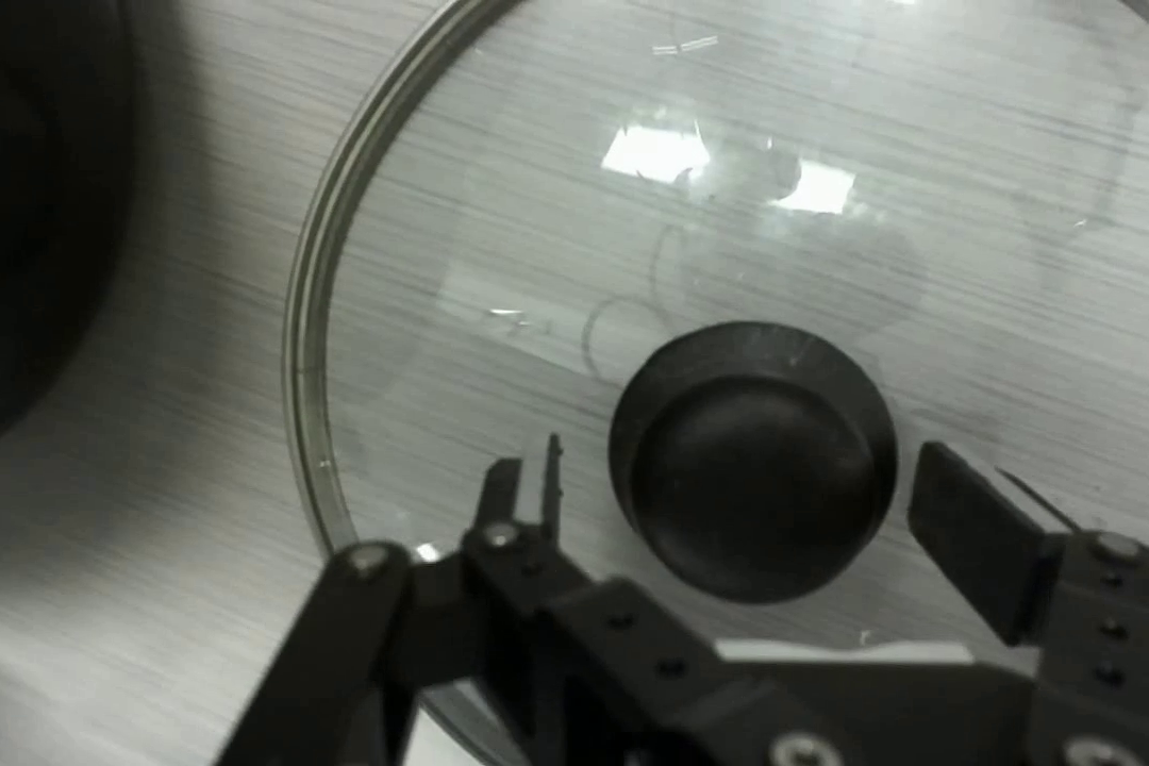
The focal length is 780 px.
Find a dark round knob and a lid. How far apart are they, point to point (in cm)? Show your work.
Dark round knob: at (752, 439), depth ≈ 14.4 cm
Lid: at (936, 182), depth ≈ 17.6 cm
Difference in the image plane ≈ 7.4 cm
Depth difference = 17.6 - 14.4 = 3.2 cm
Total distance = √(difference in the image plane² + depth difference²) = √(7.4² + 3.2²) = 8.1 cm
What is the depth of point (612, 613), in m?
0.10
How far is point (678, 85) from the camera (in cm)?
18.4
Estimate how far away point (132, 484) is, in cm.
24.4
